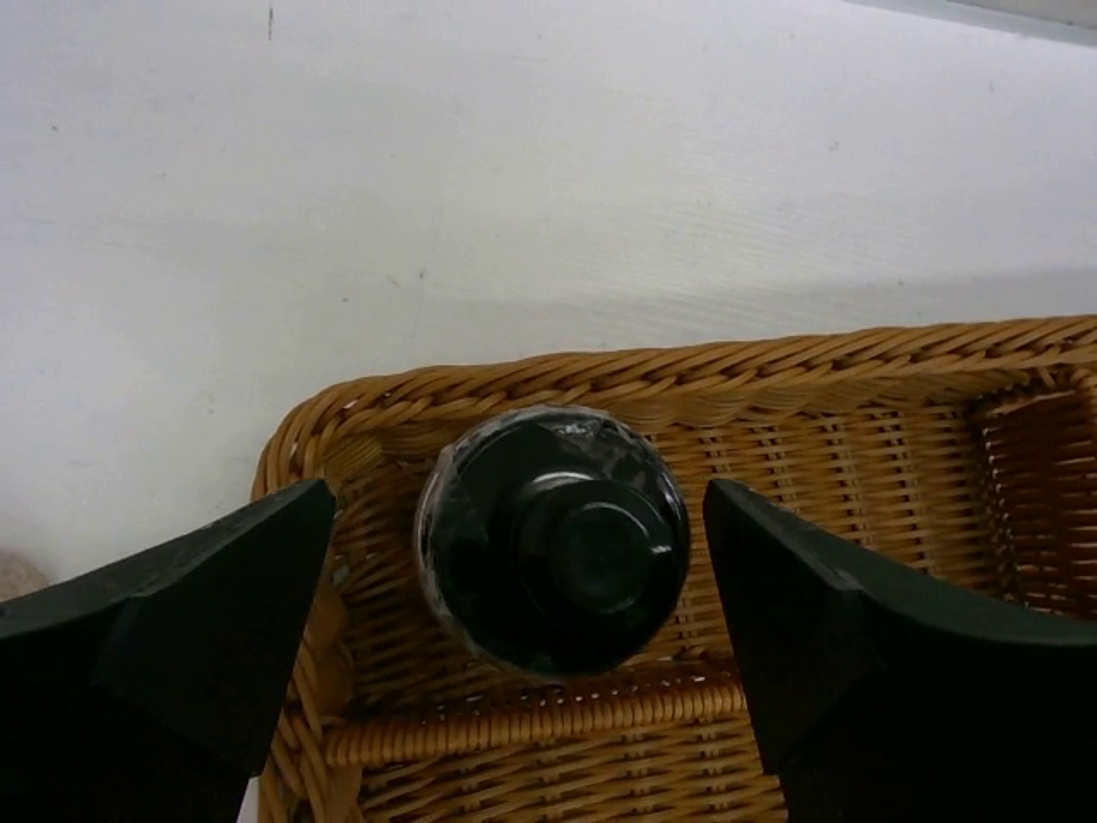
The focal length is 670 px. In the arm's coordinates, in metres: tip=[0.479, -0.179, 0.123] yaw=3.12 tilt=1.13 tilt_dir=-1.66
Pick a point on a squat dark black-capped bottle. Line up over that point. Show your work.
Squat dark black-capped bottle: at (552, 535)
Where the gripper would land: (514, 495)
Offset right in the picture ≈ 0.005 m
Offset up in the picture ≈ -0.011 m
Picture right, in the arm's axes = (cos(yaw), sin(yaw)) = (cos(3.12), sin(3.12)) = (-1.000, 0.022)
Picture up, in the arm's axes = (-sin(yaw), cos(yaw)) = (-0.022, -1.000)
Move = offset right × picture right + offset up × picture up = 0.005 × (-1.000, 0.022) + (-0.011) × (-0.022, -1.000) = (-0.005, 0.011) m
New position = tip + move = (0.479, -0.179) + (-0.005, 0.011) = (0.474, -0.168) m
Distance to move = √((-0.005)² + 0.011²) = 0.012 m
Lined up to begin with (within 0.02 m)? 0.012 < 0.02, so yes
